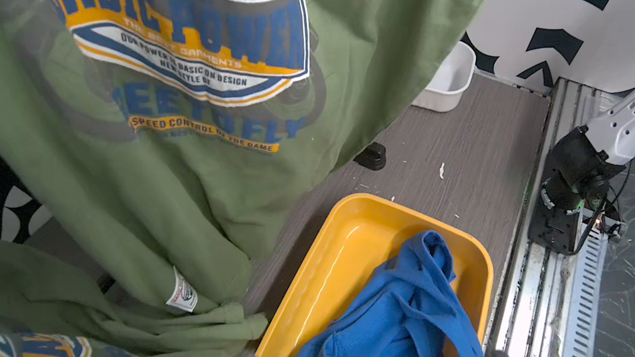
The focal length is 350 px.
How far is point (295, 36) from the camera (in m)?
0.23
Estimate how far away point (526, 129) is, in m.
0.72
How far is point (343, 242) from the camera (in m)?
0.56
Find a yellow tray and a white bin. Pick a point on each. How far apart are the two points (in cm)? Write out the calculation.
Yellow tray: at (370, 225), depth ≈ 57.3 cm
White bin: at (438, 98), depth ≈ 70.3 cm
Gap in the image plane ≈ 26.4 cm
Depth gap = 70.3 − 57.3 = 13.0 cm
Total distance = √(gap in the image plane² + depth gap²) = √(26.4² + 13.0²) = 29.4 cm
